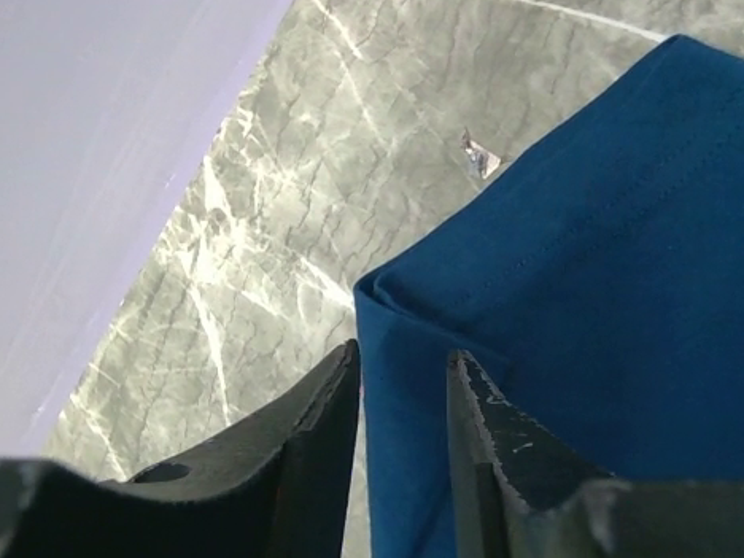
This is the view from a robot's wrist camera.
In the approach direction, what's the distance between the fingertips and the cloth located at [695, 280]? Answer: Still 1.4 cm.
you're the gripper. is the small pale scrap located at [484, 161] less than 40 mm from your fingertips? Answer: no
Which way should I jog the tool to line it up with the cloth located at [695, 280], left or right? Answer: Easy: right.
